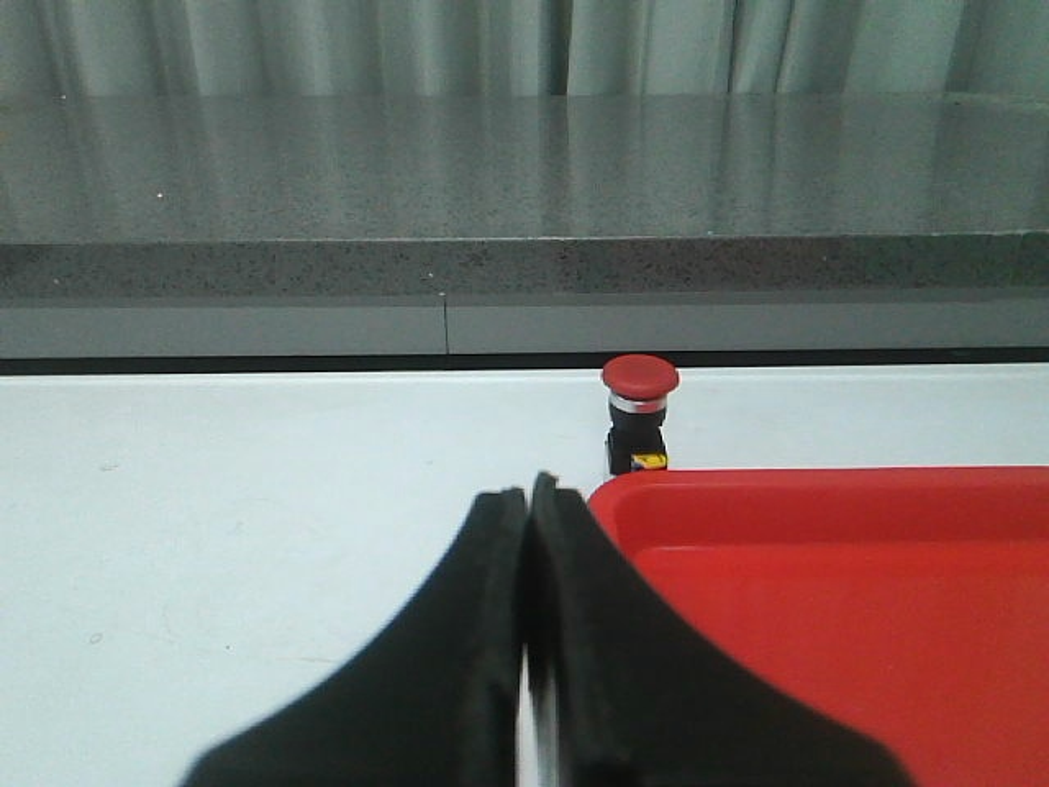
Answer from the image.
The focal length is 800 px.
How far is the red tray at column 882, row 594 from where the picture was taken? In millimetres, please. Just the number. 364
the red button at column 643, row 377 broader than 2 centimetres Yes
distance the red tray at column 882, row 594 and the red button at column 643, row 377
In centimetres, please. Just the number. 14.4
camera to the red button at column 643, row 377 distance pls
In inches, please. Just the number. 15.5
